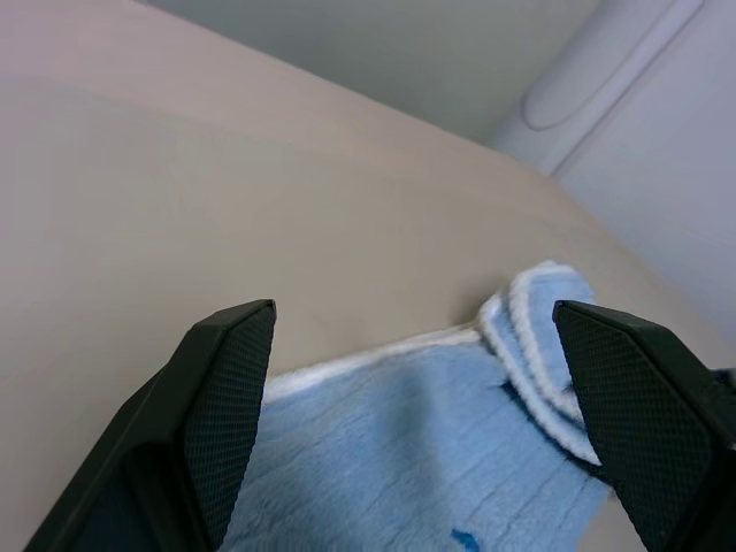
What is the distance between the camera and the spot at (461,459) (cm)? No need to be exact.
Answer:
Approx. 17 cm.
Where in the image do you see the towel, and how far from the camera (in cm)?
Answer:
(414,461), 16 cm
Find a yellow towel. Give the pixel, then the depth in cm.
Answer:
This photo doesn't show any yellow towel.
Given the spot at (383,422) and the spot at (490,439), return the one closer to the camera.
Answer:
The spot at (383,422).
